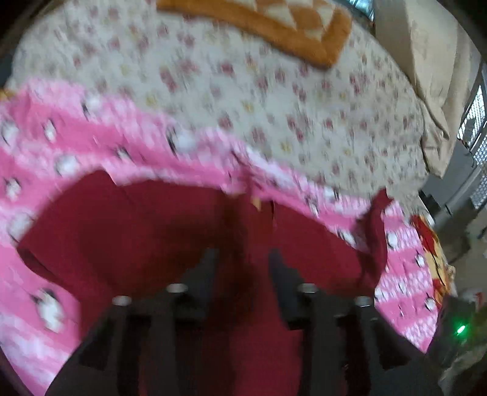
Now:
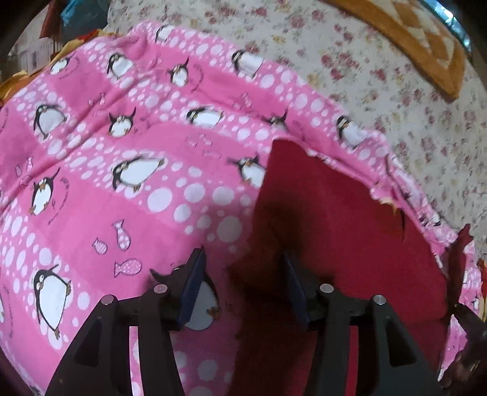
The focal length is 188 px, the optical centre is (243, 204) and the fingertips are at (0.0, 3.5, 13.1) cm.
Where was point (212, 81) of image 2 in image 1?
[71, 128]
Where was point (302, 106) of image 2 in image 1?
[135, 131]
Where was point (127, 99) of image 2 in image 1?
[14, 163]
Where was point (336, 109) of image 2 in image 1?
[166, 124]
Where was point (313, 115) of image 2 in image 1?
[147, 136]
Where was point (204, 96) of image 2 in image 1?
[66, 144]
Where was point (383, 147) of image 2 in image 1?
[224, 143]
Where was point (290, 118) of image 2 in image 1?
[129, 145]
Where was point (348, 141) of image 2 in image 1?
[182, 150]
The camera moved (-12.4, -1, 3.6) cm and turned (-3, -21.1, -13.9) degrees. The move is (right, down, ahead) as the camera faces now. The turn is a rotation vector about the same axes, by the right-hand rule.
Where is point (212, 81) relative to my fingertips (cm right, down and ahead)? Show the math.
In image 1: (71, 128)
Lens distortion: too large to triangulate
Estimated depth ~ 24.8 cm
Right of the camera ~ -4.9 cm
Down from the camera ~ -19.5 cm
From the fingertips = (right, down, depth) - fingertips = (-4.9, -19.5, 24.8) - (0.0, 3.5, 13.1) = (-4.9, -23.0, 11.7) cm
If I closed now, would that point be between the fingertips? no
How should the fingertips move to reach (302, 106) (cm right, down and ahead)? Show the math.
In image 1: (135, 131)
Lens distortion: too large to triangulate
Estimated depth ~ 23.6 cm
Right of the camera ~ 8.5 cm
Down from the camera ~ -14.1 cm
From the fingertips = (right, down, depth) - fingertips = (8.5, -14.1, 23.6) - (0.0, 3.5, 13.1) = (8.5, -17.6, 10.5) cm
If I closed now, would that point be between the fingertips? no
